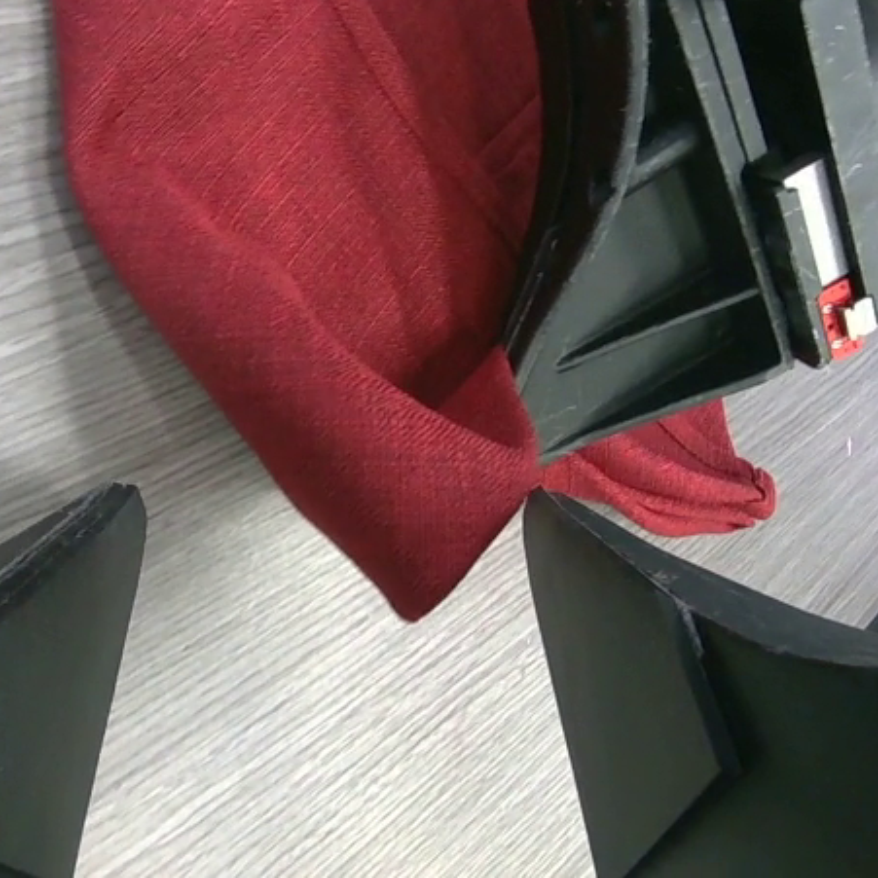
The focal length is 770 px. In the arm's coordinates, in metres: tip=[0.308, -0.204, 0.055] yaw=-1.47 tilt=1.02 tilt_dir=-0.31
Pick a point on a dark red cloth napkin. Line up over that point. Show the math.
Dark red cloth napkin: pixel (302, 119)
Going straight down, the gripper lands at: (329, 508)
Gap right in the picture ~ 0.015 m, after correcting for the viewing angle (in raw pixels, the point is left of the landing spot)
Gap up in the picture ~ 0.093 m
Picture right, in the arm's axes = (cos(yaw), sin(yaw)) = (cos(-1.47), sin(-1.47)) = (0.101, -0.995)
Picture up, in the arm's axes = (-sin(yaw), cos(yaw)) = (0.995, 0.101)
Move = gap right * picture right + gap up * picture up = 0.015 * (0.101, -0.995) + 0.093 * (0.995, 0.101) = (0.094, -0.006) m
Target = tip + move = (0.308, -0.204) + (0.094, -0.006) = (0.402, -0.210) m
Length of the move = sqrt(0.094**2 + (-0.006)**2) = 0.094 m
Lined up before moving (within 0.02 m)? 0.094 >= 0.02, so no
